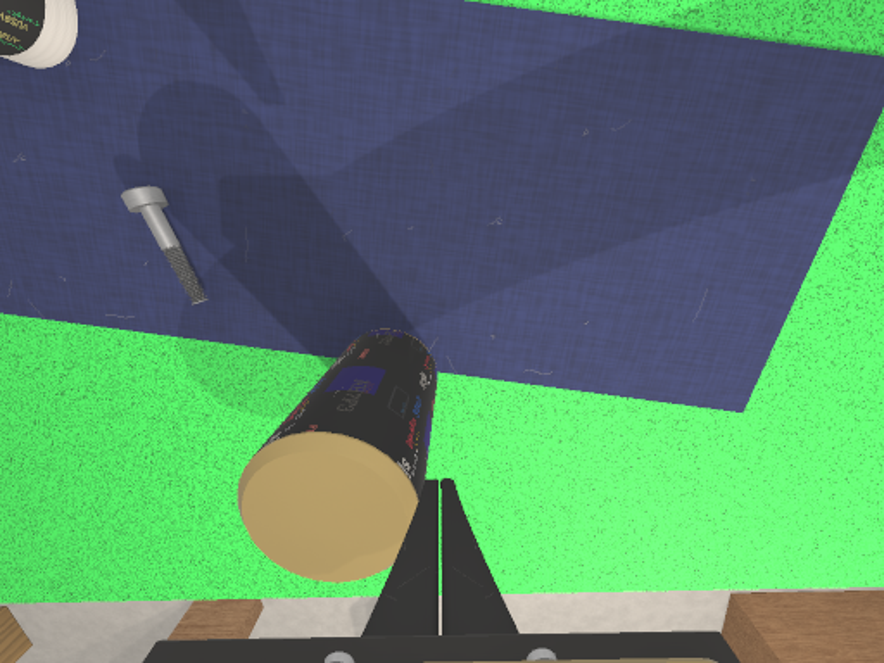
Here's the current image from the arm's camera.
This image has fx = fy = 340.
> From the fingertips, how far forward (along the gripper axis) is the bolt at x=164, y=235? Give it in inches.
5 in
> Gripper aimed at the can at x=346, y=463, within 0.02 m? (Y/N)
N
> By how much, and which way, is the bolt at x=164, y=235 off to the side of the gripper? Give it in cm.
Left: 16 cm
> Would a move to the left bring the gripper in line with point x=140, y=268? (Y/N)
Y
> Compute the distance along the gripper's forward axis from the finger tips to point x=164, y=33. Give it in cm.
13 cm
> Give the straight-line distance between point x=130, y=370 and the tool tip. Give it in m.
0.26 m
